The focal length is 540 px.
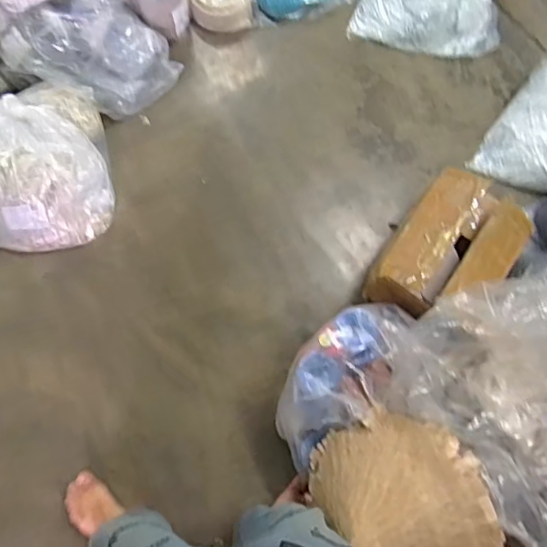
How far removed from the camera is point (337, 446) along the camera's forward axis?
111.6cm

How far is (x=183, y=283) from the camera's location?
1386 mm

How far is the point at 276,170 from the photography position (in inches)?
57.82

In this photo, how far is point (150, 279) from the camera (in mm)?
1381

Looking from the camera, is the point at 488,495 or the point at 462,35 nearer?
the point at 488,495

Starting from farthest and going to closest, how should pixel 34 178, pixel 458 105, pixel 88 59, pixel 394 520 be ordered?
pixel 458 105 → pixel 88 59 → pixel 34 178 → pixel 394 520

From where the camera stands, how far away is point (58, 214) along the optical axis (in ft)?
4.253

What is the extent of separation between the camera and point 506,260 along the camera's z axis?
124.3 centimetres

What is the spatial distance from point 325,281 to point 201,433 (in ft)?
1.547

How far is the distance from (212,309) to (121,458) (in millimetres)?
390

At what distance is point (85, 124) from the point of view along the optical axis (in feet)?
4.592

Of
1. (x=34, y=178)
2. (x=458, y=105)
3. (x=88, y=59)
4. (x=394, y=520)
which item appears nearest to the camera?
(x=394, y=520)

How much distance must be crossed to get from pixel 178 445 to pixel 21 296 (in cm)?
52.8

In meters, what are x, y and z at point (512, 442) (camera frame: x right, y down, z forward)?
(0.437, 0.303, 1.062)

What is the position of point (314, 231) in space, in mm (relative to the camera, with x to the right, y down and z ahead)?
(107, -115, 1442)

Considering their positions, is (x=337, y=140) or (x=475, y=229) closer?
(x=475, y=229)

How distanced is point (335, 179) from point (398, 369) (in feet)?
2.051

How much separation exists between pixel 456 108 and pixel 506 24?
0.367 meters

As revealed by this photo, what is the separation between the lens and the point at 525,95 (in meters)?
1.465

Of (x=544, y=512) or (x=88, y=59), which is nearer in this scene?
(x=544, y=512)

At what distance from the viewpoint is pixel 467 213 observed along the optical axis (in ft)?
3.916

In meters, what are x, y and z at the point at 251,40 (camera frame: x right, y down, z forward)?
(-0.067, -0.706, 1.571)

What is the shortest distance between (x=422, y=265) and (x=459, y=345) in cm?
19.3
